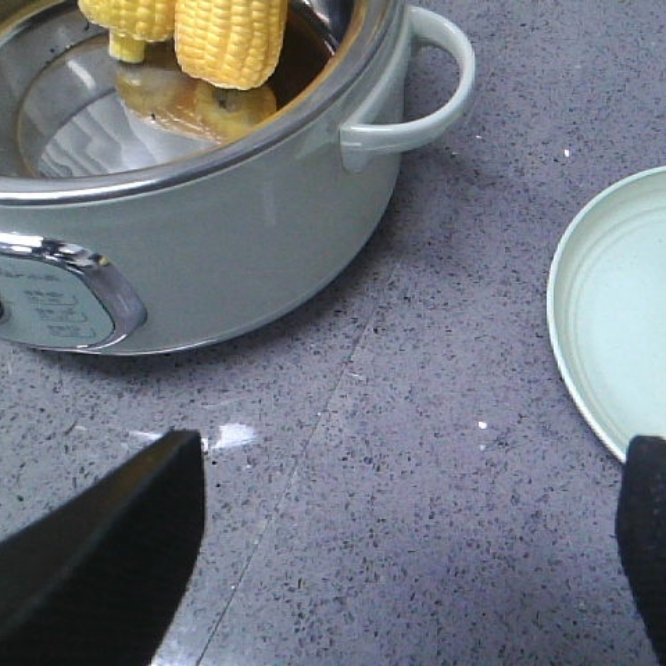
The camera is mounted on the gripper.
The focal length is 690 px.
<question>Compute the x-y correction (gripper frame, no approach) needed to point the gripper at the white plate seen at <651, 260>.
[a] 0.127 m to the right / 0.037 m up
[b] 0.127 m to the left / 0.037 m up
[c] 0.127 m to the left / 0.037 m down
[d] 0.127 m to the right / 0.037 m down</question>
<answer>d</answer>
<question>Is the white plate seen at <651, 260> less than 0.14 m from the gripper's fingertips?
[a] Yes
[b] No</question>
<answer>b</answer>
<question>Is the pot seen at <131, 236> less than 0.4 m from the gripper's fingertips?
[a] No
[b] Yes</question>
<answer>b</answer>
